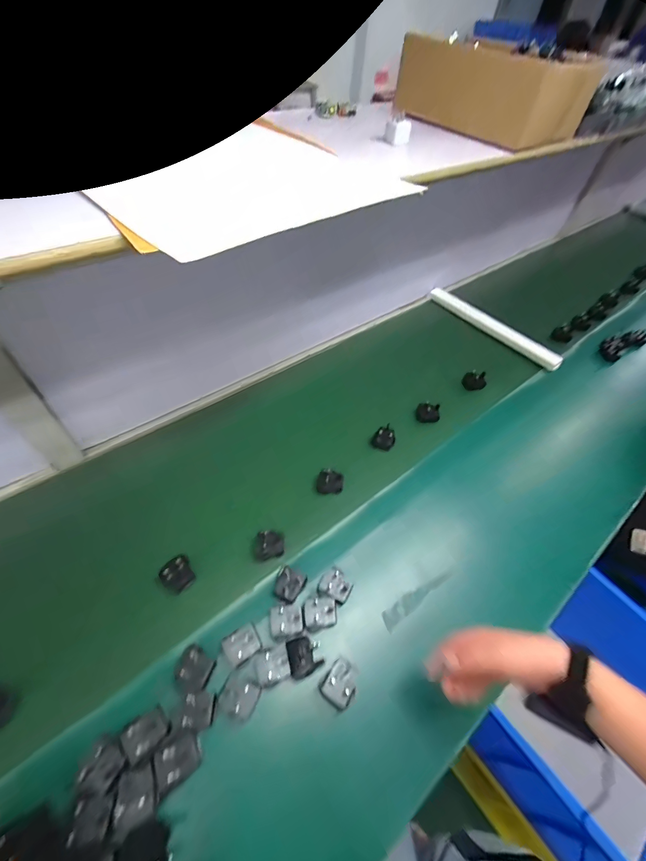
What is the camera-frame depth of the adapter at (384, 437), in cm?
76.2
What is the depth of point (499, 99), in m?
0.654
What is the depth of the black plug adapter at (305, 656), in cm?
51.0
